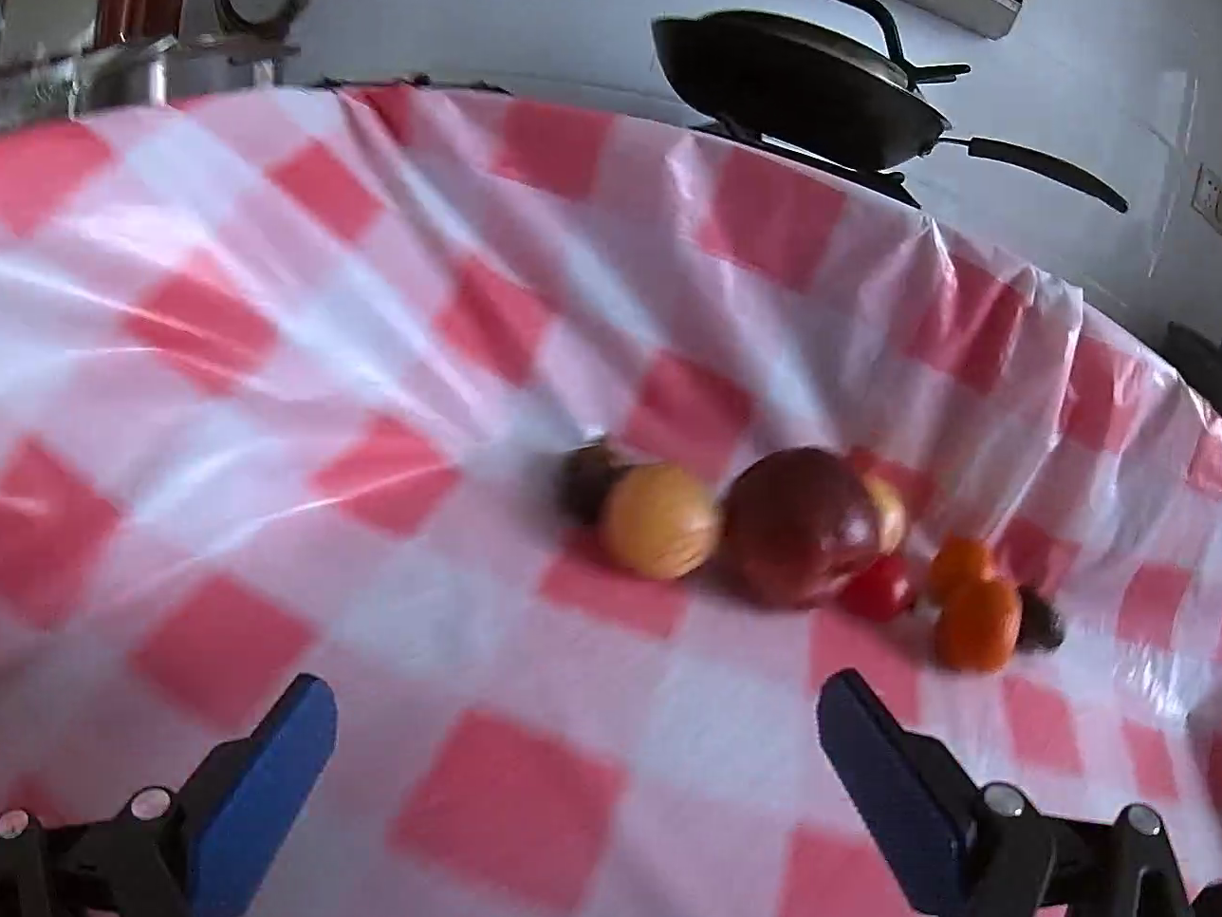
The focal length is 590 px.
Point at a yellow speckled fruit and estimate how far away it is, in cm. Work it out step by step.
Pixel: (657, 526)
Endpoints: (613, 486), (706, 560)
Size in the image = √((706 - 613)² + (560 - 486)²) = 119 px
True size ≈ 4.6 cm
Distance from the camera = focal length × true size / size in the image = 590 × 4.6 / 119 = 22.8 cm
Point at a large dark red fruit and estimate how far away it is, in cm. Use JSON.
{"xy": [800, 517], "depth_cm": 20.8}
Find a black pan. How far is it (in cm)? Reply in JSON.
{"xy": [805, 84], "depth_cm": 35.2}
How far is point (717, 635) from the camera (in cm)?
21.9
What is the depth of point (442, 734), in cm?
16.6
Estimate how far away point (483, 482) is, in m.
0.27
